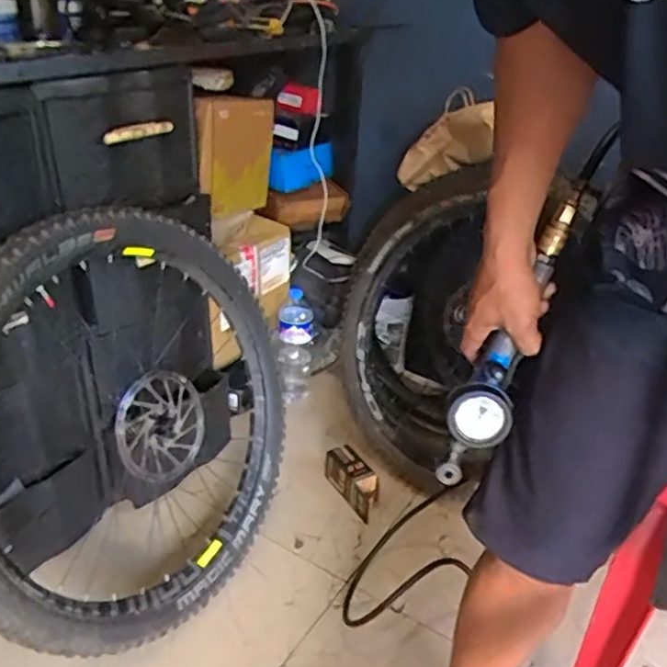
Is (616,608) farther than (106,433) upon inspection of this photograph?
No

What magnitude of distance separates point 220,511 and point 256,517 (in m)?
0.150

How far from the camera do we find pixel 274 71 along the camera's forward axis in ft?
5.082

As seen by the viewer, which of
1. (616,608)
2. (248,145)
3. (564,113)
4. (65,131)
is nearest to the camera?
(564,113)

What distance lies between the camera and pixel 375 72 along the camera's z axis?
65.14 inches

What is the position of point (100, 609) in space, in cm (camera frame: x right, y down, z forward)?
(-35.0, 41.5, 93.7)

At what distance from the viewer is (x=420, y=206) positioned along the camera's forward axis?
1555mm

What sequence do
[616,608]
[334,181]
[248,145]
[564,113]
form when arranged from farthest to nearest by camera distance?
[334,181] → [248,145] → [616,608] → [564,113]

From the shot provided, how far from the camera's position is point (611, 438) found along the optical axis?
590 millimetres

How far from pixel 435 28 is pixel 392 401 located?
94.7 centimetres

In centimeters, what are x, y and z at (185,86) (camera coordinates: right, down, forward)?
(-27.6, -45.7, 118.3)

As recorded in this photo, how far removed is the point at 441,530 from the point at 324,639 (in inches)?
13.43

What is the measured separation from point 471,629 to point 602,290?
47.2cm

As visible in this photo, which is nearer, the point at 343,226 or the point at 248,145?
the point at 248,145

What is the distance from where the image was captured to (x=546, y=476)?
0.633m

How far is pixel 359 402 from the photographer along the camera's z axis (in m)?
1.467

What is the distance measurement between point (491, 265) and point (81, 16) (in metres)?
1.065

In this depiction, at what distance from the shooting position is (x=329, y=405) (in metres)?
1.676

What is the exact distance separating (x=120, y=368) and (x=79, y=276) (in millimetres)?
245

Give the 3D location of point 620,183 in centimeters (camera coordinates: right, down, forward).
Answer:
(23.3, -12.2, 54.2)

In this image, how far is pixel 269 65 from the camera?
1523mm

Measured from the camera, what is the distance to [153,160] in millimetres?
1113
